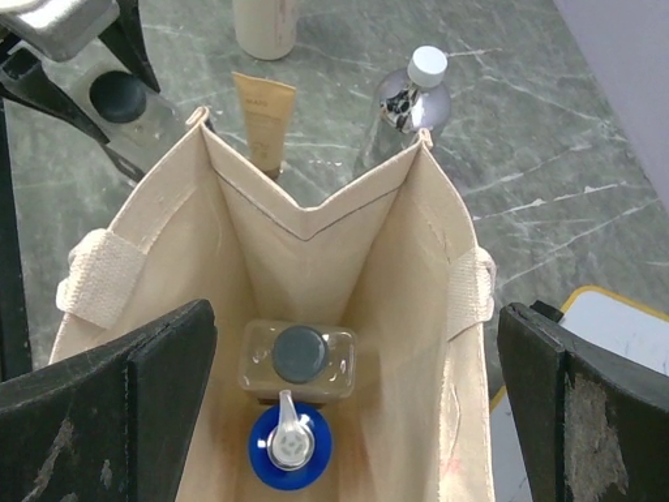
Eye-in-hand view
### Range to point (575, 389) in cm?
9.4cm.

### What's the depth to point (175, 243) in cm?
27.1cm.

### I need to know which is nearer the camera, point (444, 271) or point (616, 147).
Point (444, 271).

### Depth ordering question: point (509, 214) in front of point (304, 295) relative to the camera?
No.

### How far is point (175, 243) away from point (80, 325) in cm?
6.6cm.

### Please verify whether the lens is less than 30cm from point (80, 325).
Yes.

### What is the Euclidean distance between point (616, 147) and point (575, 389) in cm?
63.7cm.

### If you measured straight from point (509, 214) to point (304, 295) with a ruler, what would you get in cm?
33.4cm.

